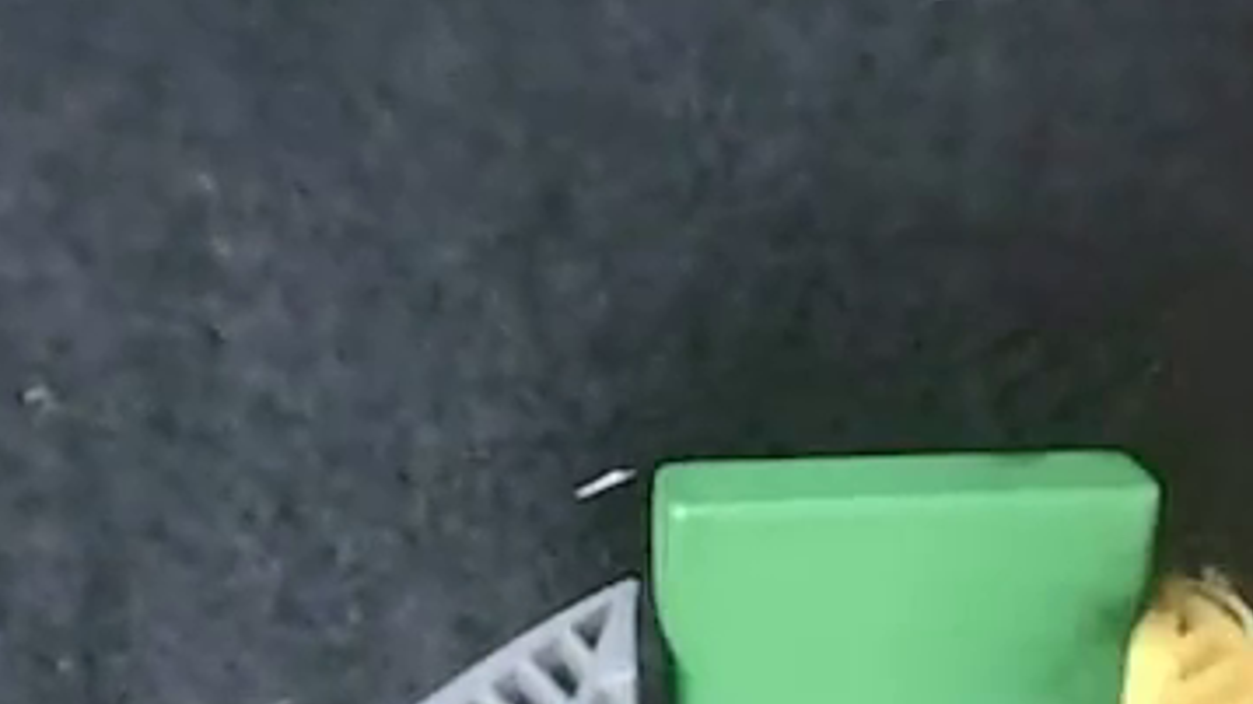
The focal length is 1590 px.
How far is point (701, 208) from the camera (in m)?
0.109
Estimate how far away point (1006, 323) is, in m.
0.112
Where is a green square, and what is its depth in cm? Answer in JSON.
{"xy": [901, 625], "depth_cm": 10.9}
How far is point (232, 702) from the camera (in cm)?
12.2
